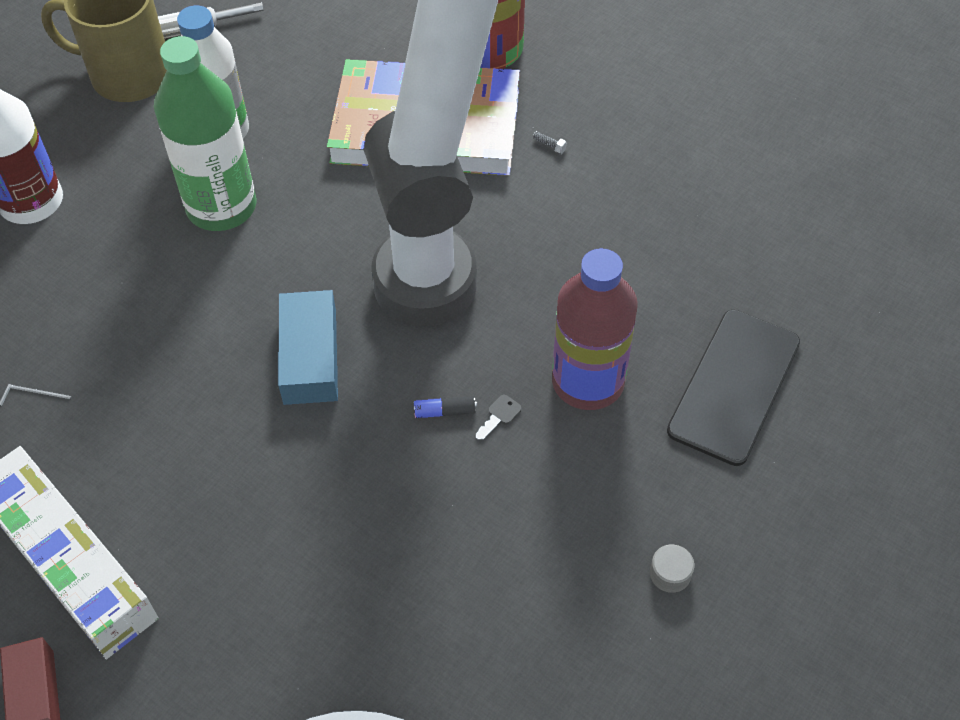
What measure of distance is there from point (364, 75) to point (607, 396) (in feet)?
1.385

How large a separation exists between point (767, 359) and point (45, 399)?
60.3cm

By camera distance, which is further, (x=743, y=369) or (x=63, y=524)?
(x=743, y=369)

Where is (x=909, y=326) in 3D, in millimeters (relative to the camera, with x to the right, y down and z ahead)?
(369, -29, 1091)

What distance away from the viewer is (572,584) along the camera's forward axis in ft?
3.156

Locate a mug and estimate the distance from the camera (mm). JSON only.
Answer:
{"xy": [115, 47], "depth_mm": 1186}

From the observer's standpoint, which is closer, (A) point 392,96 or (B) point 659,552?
(B) point 659,552

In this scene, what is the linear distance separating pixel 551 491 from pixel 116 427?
1.180 feet

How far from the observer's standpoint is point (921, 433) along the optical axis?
1.032 metres

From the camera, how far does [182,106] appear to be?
3.397 feet

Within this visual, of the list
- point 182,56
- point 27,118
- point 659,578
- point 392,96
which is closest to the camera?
point 659,578

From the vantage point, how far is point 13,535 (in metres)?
0.942

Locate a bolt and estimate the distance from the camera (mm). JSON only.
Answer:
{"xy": [551, 142], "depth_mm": 1199}

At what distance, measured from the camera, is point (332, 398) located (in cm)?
104.9

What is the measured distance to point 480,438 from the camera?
1029 mm

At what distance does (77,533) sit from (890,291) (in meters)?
0.706

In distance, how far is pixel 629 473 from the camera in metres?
1.014

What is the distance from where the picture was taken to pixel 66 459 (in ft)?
3.361

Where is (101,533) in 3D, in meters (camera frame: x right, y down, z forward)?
(-0.295, 0.135, 0.988)
